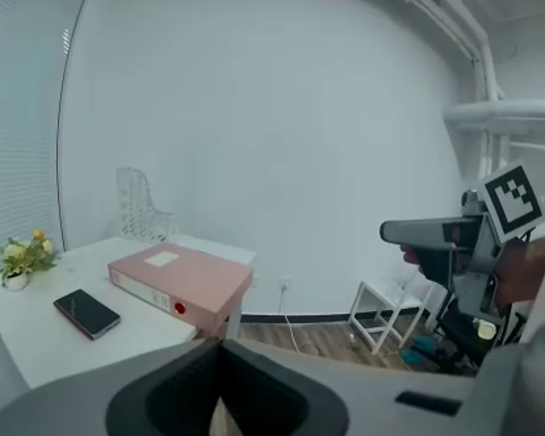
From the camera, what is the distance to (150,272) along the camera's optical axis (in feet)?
1.283

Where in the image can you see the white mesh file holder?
(142, 205)

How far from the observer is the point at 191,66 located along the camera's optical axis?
3.183 ft

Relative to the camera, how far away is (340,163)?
1.332 meters

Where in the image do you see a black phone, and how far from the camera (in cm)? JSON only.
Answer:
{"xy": [87, 313], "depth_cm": 25.0}

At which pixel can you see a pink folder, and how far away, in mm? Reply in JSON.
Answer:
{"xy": [184, 277], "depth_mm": 406}

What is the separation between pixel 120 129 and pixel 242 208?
880mm

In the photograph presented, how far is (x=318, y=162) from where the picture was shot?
1286 millimetres

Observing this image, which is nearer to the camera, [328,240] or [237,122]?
[237,122]

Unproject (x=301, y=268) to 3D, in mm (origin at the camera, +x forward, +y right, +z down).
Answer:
(1408, 213, 355)

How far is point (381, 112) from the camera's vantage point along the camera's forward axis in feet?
4.448

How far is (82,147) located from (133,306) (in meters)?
1.082

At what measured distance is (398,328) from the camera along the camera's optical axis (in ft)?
5.654

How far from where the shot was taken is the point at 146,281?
35.2cm

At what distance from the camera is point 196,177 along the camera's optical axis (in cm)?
108.5

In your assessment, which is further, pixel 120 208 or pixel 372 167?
pixel 372 167

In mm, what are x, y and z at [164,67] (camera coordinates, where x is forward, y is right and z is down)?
(924, -566, -917)

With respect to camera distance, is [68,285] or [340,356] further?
[340,356]

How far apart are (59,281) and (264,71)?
55.68 inches

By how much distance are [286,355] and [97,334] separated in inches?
14.46
